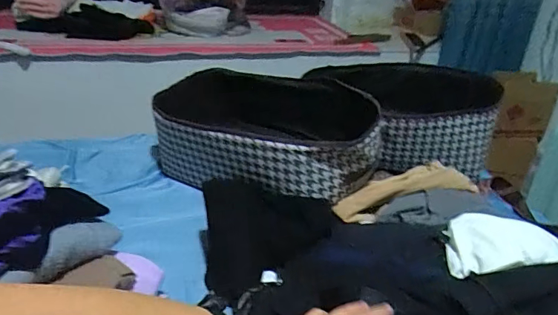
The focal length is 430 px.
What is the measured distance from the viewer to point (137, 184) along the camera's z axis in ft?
3.107

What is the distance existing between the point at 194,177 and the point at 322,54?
4.245 feet

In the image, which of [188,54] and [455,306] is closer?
[455,306]

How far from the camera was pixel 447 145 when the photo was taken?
95.9 centimetres

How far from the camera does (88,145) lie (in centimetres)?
108.6

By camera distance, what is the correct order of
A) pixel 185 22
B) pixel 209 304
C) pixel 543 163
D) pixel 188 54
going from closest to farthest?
1. pixel 209 304
2. pixel 543 163
3. pixel 188 54
4. pixel 185 22

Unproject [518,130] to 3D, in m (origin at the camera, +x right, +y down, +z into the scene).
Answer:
(1.044, -0.120, 1.907)

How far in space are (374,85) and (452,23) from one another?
106.8cm

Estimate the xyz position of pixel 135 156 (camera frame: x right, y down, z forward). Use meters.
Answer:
(-0.360, -0.003, 1.062)

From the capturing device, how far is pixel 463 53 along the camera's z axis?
1.961 meters

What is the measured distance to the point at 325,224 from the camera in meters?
0.741

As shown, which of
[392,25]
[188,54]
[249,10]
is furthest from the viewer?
[249,10]

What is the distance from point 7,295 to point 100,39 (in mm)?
1811

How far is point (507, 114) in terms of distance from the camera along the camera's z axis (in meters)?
1.904

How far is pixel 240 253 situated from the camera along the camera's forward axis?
0.759 meters

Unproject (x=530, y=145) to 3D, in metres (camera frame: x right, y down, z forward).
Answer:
(1.123, -0.054, 1.955)

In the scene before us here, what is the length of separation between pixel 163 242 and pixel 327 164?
0.333 metres

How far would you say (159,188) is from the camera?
938 millimetres

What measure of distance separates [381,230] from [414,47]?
1.561 metres

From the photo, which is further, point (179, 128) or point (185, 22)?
point (185, 22)

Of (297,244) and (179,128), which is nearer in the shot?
(297,244)

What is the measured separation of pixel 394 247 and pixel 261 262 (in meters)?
0.225

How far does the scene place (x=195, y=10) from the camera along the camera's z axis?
6.487 feet
